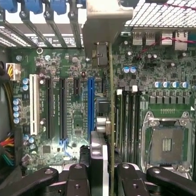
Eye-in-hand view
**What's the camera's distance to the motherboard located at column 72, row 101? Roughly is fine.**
255 millimeters, roughly.

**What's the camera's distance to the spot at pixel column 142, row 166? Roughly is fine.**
266 millimeters, roughly.

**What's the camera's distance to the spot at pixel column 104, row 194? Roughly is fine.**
111 millimeters, roughly.

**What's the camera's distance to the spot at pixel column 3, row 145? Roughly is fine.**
210 millimeters, roughly.

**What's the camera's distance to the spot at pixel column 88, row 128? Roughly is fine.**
253 millimeters, roughly.

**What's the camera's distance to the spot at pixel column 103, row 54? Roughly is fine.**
124 millimeters, roughly.

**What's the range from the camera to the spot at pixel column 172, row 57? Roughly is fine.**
Looks like 260 millimeters.

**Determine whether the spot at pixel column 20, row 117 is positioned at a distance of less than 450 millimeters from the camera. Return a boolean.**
true

